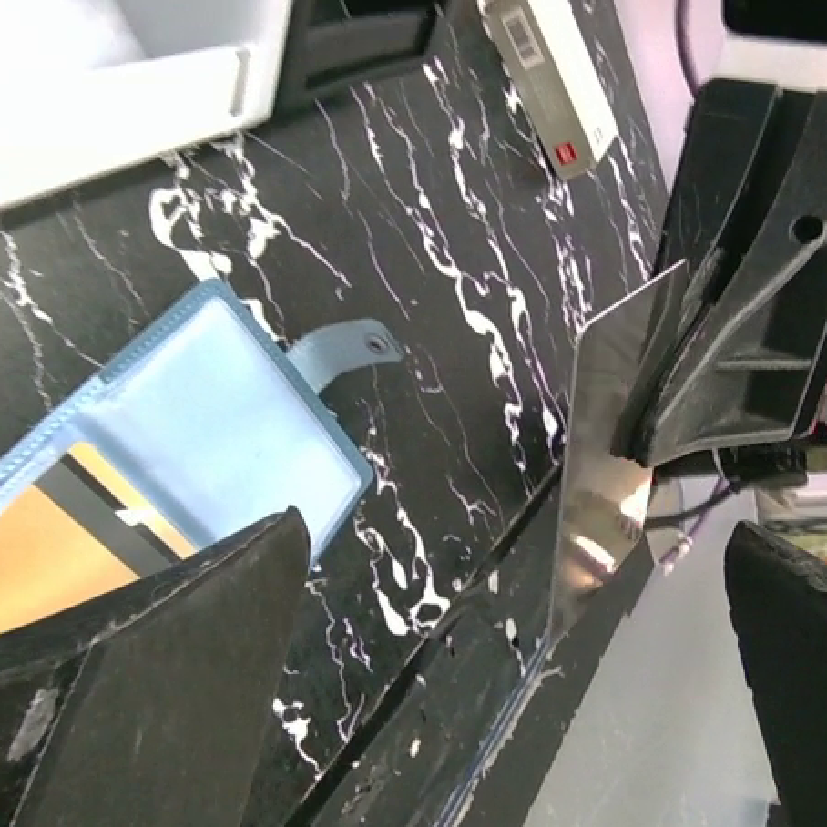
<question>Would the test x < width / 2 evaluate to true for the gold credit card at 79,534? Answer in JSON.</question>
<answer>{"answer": "yes"}</answer>
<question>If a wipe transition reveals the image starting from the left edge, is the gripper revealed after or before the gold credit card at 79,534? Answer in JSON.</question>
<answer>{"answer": "after"}</answer>
